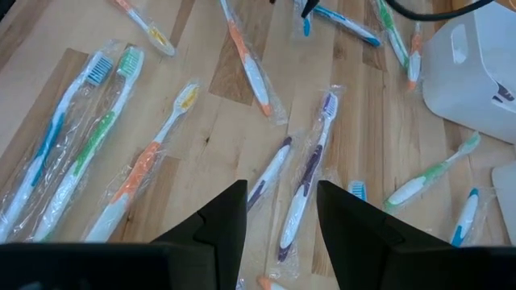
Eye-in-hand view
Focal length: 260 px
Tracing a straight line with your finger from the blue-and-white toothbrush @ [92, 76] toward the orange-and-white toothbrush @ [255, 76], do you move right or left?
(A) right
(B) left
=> (A) right
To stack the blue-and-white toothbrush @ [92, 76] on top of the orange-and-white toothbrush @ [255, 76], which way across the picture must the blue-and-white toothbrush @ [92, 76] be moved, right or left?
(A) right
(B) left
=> (A) right
